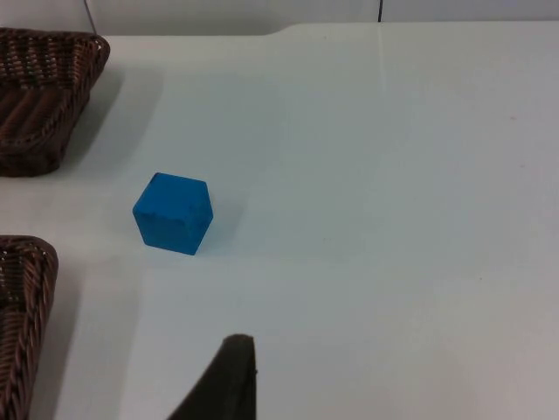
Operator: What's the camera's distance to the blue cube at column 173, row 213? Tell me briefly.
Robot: The blue cube at column 173, row 213 sits 45.0cm from the camera.
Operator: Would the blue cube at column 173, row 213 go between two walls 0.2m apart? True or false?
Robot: true
